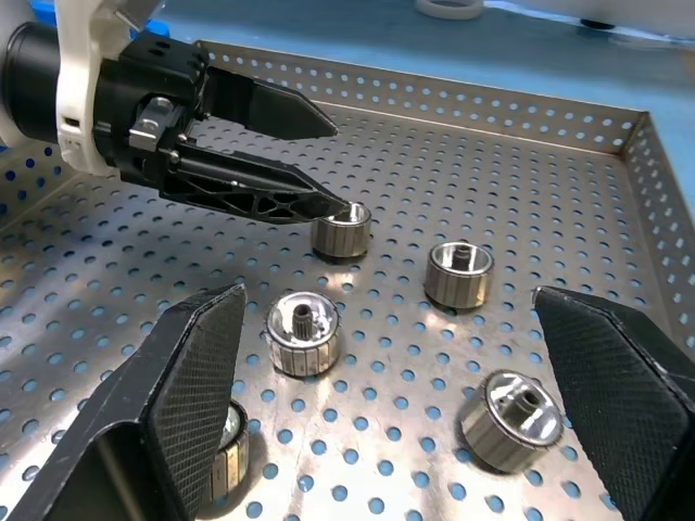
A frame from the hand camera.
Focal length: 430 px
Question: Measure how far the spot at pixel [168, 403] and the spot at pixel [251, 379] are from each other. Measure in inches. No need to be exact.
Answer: 6 inches.

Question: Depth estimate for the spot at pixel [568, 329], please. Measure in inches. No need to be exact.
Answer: 3 inches.

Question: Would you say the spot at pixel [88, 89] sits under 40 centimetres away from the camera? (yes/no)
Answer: Yes.

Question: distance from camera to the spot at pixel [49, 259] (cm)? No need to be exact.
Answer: 25 centimetres.

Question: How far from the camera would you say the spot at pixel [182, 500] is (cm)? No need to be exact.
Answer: 6 centimetres.

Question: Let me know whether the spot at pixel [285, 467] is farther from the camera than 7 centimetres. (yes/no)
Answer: Yes.

